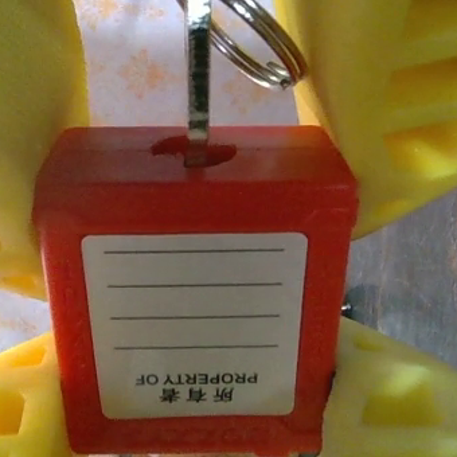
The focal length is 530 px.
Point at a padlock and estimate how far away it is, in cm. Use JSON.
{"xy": [195, 246], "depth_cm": 6.2}
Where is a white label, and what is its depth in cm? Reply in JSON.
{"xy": [195, 313], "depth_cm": 6.5}
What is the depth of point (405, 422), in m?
0.06
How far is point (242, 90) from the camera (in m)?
0.62
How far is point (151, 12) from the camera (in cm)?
60.3
